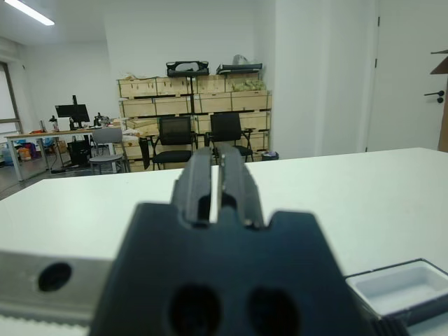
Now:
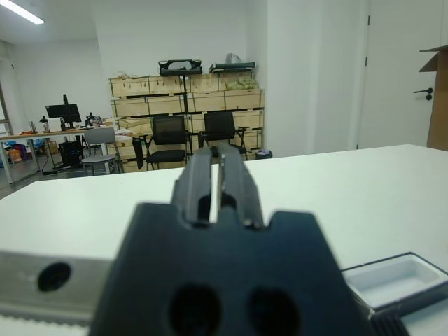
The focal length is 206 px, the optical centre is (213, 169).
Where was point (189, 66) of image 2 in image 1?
[196, 67]
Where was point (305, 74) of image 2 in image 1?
[313, 75]
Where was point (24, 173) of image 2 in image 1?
[34, 172]
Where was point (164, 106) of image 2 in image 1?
[170, 107]
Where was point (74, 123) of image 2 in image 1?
[83, 123]
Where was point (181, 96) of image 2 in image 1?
[188, 97]
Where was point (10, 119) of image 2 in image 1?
[21, 118]
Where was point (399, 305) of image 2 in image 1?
[408, 313]
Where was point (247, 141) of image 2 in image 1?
[253, 143]
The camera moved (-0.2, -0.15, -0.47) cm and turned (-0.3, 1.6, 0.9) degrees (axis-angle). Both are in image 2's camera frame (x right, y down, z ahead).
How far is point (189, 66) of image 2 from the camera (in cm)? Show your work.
Same point in image 1: (196, 67)
Lens distortion: small
With the camera's turn undone = (196, 67) rotated by (0.3, -1.6, -0.9) degrees = (189, 66)
Shift in x = 189 - 189 = 0 px, too small to triangulate
Depth by eye ≈ 291.6 cm
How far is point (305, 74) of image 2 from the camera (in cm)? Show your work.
Same point in image 1: (313, 75)
Lens distortion: small
With the camera's turn undone = (313, 75) rotated by (0.3, -1.6, -0.9) degrees = (305, 73)
Shift in y = 73 - 74 = -1 px, too small to triangulate
Depth by eye ≈ 280.3 cm
